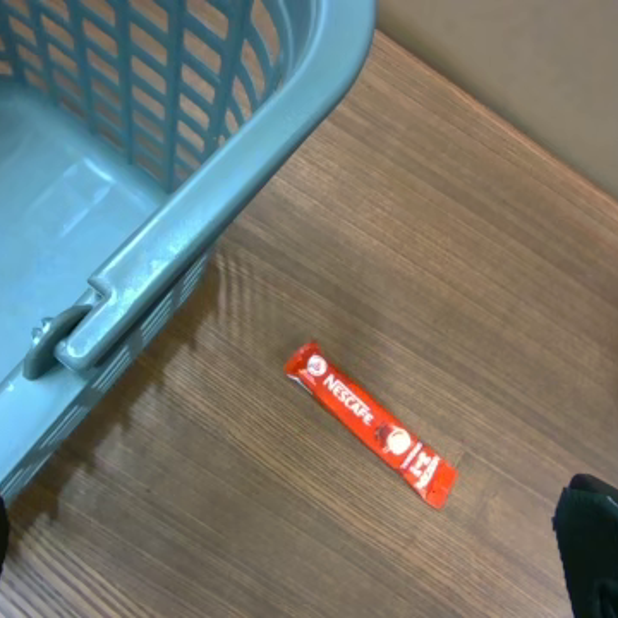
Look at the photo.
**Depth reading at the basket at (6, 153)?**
404 mm

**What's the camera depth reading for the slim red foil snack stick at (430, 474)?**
419 mm

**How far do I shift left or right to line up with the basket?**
Left by 204 mm

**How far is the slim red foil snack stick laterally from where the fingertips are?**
Right by 109 mm

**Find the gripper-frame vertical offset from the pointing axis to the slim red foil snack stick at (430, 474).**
Down by 223 mm

